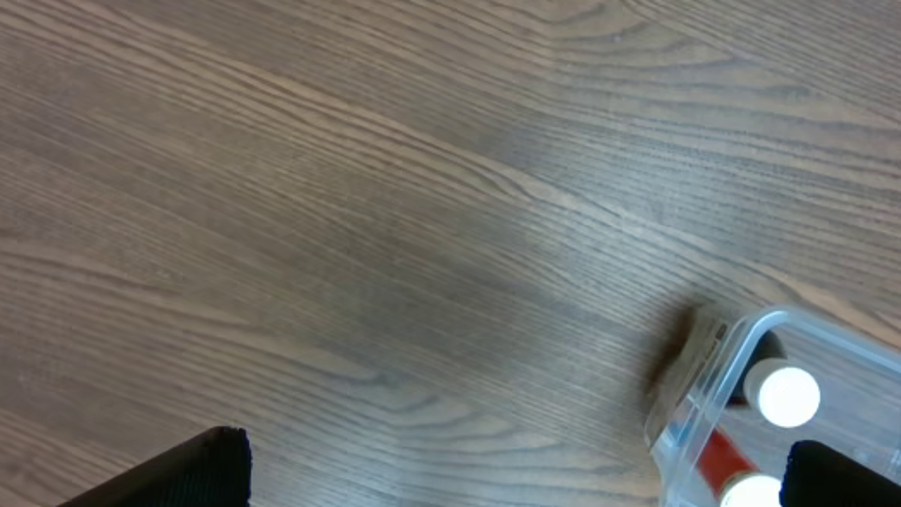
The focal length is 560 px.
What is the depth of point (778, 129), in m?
0.37
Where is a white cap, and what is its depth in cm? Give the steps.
Pixel: (781, 390)
Endpoints: (754, 366), (810, 417)
Size in pixels = sqrt((810 - 754)^2 + (417 - 366)^2) = 76 px
Actual size: about 3.4 cm
Distance = focal length * actual size / size in pixels = 560 * 3.4 / 76 = 25.1 cm
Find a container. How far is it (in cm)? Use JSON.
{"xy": [900, 418], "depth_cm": 38.5}
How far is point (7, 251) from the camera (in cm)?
36.9
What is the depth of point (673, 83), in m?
0.36
